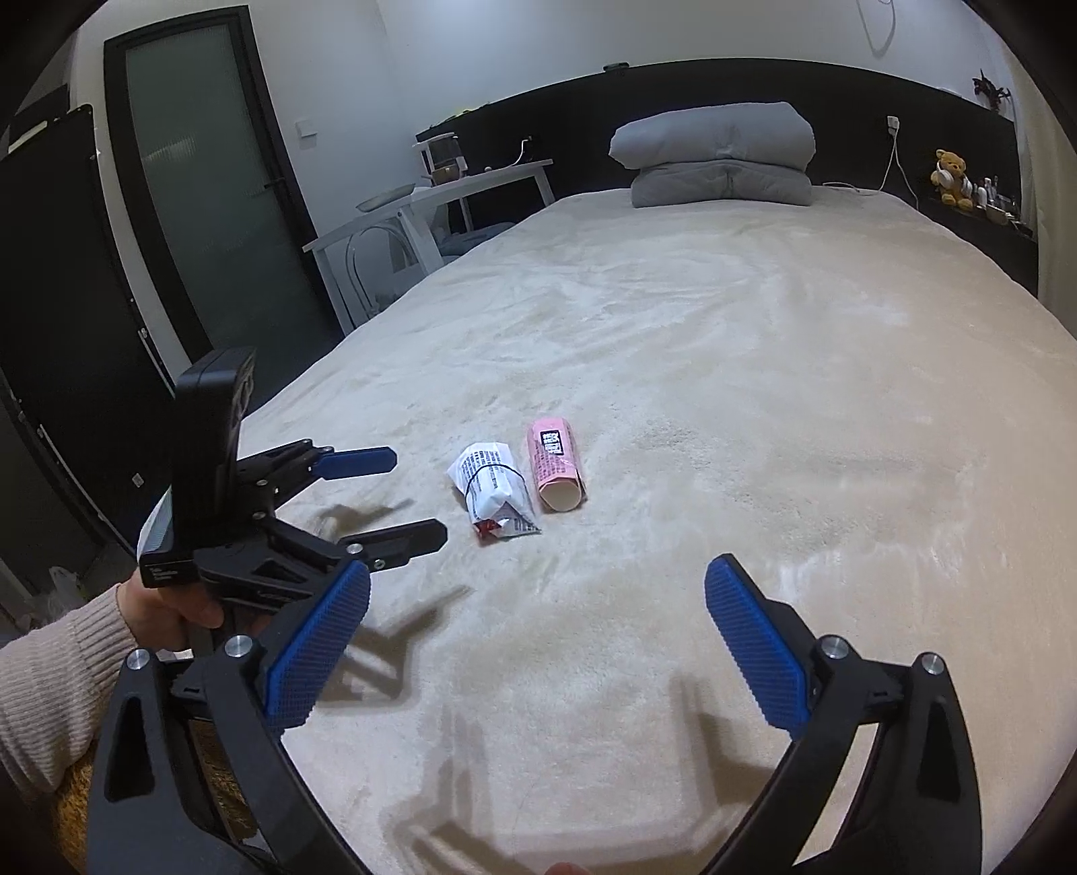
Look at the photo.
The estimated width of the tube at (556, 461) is 31 millimeters.
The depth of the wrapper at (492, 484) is 242 millimeters.
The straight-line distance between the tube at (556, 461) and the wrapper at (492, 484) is 44 millimeters.
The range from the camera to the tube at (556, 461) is 259 millimeters.
